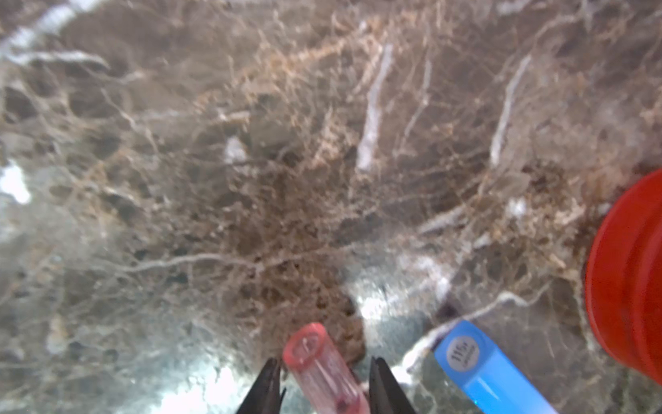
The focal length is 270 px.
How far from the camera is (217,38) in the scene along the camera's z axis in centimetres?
8.6

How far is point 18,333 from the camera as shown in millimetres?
88

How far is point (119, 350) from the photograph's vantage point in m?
0.094

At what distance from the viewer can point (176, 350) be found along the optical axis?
97 millimetres

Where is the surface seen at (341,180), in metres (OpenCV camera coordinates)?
(0.004, -0.009, 0.099)

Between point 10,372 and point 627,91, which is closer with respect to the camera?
point 10,372

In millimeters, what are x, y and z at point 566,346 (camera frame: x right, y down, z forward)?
(107, 59, 126)

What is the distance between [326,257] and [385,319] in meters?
0.034

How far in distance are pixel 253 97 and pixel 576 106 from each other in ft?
0.423

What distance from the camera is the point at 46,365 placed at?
0.298 feet

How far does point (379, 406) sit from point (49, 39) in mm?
140

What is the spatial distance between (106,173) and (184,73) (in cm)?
4.0

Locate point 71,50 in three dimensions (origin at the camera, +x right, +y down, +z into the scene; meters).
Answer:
(-0.080, -0.045, 0.080)

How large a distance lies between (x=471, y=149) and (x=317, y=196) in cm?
6.3

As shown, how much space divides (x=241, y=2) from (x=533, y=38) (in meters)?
0.110

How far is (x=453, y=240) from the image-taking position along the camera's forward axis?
4.33 inches

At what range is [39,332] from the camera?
0.089 metres

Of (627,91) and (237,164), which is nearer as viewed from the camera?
(237,164)

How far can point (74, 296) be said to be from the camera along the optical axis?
8.9cm

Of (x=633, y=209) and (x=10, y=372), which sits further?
(x=633, y=209)

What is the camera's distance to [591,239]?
0.121 metres
